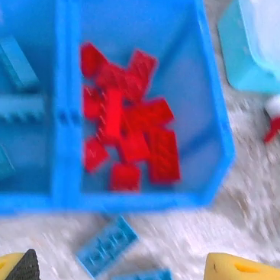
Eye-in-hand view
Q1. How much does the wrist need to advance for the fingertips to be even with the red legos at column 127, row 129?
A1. 0.267 m

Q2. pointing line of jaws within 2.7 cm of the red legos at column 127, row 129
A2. no

